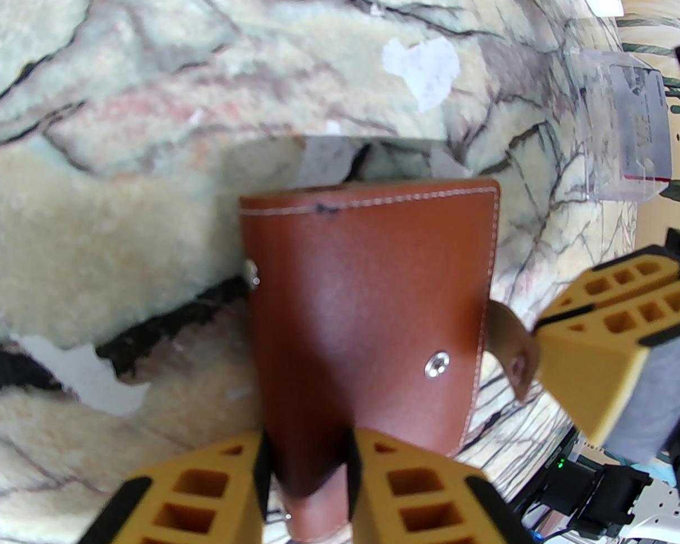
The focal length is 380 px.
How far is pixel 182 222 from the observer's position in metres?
0.069

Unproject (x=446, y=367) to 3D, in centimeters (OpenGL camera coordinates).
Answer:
(3.2, -2.9, -10.7)

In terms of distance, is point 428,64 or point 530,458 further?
point 530,458

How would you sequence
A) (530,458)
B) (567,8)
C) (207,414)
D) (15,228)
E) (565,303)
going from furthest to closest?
1. (530,458)
2. (567,8)
3. (565,303)
4. (207,414)
5. (15,228)

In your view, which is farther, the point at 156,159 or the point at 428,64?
the point at 428,64

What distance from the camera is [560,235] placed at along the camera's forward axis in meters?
0.183

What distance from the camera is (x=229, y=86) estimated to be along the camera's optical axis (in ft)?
0.223

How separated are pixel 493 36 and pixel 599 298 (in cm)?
10.7

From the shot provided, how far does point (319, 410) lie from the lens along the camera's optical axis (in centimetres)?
8.0

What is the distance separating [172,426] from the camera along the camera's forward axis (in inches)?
2.99

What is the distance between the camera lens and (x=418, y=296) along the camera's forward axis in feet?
0.295

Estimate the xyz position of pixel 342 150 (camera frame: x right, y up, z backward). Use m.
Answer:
(0.001, 0.029, -0.088)

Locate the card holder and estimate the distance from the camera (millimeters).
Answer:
[369, 296], 80 millimeters

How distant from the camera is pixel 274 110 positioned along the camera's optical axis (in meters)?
0.075

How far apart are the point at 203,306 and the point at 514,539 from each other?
7.6 cm

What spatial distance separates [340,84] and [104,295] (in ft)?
0.236

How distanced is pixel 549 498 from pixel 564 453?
0.067m

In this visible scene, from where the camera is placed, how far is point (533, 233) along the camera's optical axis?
0.159m
